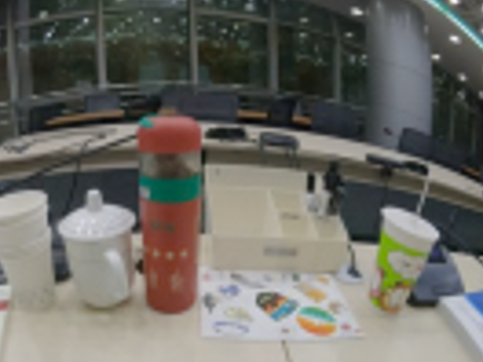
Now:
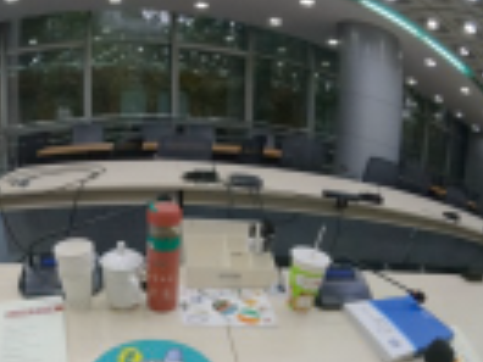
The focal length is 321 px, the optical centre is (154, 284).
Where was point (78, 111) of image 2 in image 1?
[94, 82]
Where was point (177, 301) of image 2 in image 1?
[197, 294]
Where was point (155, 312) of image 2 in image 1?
[158, 313]
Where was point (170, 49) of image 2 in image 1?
[188, 17]
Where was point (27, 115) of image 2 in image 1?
[41, 89]
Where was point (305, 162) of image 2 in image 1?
[338, 130]
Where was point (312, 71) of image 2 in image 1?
[337, 41]
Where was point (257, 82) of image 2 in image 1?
[281, 50]
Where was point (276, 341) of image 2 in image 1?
out of view
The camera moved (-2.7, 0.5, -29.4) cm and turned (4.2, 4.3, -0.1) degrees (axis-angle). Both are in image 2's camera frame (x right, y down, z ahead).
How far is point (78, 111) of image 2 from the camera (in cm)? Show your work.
Same point in image 1: (94, 82)
Lens distortion: too large to triangulate
Depth by eye ~ 447.8 cm
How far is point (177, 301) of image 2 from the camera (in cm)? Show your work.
Same point in image 1: (197, 294)
Lens distortion: small
Corrected for the turn = (197, 294) rotated by (-4.2, -4.3, 0.1) degrees = (173, 318)
Parallax in y = 318 - 301 = 17 px
Pixels from centre = 318 - 284 = 34 px
Depth = (focal length * move down - pixels from centre * move ahead) / parallax = (321 * 0.5 - 34 * (-29.4)) / 17 = (160.5 - (-999.6)) / 17 = 1160.1 / 17 = 68.2 cm
